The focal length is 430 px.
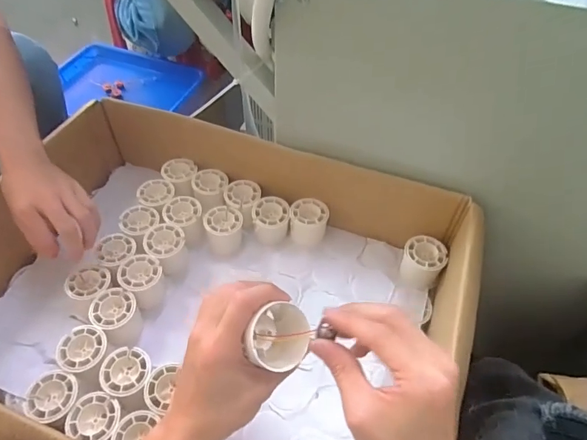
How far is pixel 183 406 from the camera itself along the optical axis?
0.320m

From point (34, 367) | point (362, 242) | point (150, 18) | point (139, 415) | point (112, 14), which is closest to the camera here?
point (139, 415)

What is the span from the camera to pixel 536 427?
357 mm

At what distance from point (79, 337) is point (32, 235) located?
13.4 centimetres

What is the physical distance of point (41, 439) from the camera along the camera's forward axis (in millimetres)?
351

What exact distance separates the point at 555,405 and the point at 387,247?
0.302 meters

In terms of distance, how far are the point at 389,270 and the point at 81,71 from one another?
0.879 meters

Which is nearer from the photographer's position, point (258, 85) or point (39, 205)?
point (39, 205)

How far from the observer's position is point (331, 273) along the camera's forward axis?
24.02 inches

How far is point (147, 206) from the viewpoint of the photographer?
2.022 ft

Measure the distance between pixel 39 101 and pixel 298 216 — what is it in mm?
470

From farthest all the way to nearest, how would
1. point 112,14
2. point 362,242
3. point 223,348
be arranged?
point 112,14 > point 362,242 > point 223,348

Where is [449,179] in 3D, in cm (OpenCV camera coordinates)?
(21.9, -5.7, 61.9)

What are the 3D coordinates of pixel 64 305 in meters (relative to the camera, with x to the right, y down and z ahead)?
(-0.304, 0.113, 0.557)

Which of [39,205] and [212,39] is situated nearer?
[39,205]

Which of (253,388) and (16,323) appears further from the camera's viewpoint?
(16,323)

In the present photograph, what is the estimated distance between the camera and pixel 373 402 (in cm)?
27.6

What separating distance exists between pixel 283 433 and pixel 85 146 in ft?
1.669

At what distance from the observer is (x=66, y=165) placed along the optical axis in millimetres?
648

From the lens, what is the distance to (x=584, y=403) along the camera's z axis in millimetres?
504

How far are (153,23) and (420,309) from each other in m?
0.767

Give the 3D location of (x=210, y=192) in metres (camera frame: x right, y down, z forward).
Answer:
(-0.124, -0.041, 0.638)

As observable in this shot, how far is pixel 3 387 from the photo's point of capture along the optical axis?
1.630 feet
